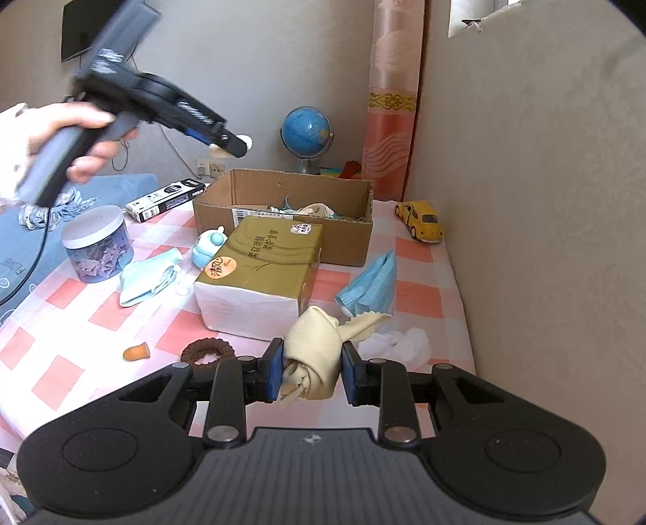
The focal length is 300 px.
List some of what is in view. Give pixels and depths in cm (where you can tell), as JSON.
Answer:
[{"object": "black-and-white carton", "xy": [165, 200], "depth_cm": 48.9}, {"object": "small blue toy", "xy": [208, 248]}, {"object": "jar", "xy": [97, 242], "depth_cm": 30.4}, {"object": "cardboard wall", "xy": [525, 202], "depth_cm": 21.4}, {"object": "brown scrunchie", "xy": [208, 351], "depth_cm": 25.4}, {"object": "yellow toy car", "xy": [422, 220], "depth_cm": 43.2}]

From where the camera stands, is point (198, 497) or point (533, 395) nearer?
point (198, 497)

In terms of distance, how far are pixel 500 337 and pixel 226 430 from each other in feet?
0.837

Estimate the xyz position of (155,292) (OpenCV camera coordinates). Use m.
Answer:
(-0.182, 0.018, 0.311)

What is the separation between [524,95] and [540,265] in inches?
6.68

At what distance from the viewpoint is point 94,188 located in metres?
0.800

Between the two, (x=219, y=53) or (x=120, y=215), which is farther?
(x=219, y=53)

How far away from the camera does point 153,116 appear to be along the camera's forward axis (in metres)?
0.196

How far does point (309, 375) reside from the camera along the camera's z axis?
4.81 inches

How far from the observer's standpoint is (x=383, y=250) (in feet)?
1.349

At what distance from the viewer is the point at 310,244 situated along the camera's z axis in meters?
0.301

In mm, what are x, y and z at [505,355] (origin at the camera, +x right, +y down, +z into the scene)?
(164, 67, 215)

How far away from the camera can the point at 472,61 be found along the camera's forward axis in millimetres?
322

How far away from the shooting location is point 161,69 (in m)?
1.094

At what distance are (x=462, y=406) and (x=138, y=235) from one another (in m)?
0.495

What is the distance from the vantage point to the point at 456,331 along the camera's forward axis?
0.292 meters

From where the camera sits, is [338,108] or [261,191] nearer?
[261,191]

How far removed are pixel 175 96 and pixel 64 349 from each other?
27.7 cm
